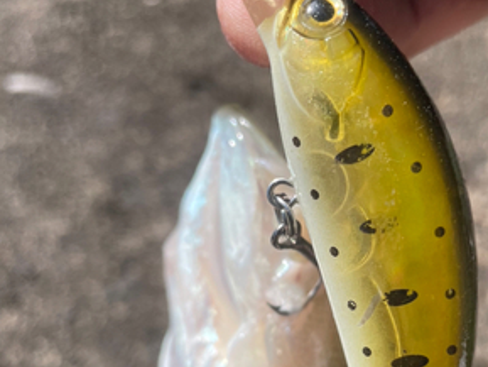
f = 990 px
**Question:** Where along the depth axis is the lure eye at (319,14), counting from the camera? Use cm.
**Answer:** 11.5 centimeters

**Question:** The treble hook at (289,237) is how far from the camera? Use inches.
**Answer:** 5.2 inches

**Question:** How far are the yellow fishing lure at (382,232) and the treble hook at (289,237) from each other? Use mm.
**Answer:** 20 millimeters

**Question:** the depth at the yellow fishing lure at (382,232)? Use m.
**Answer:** 0.117 meters

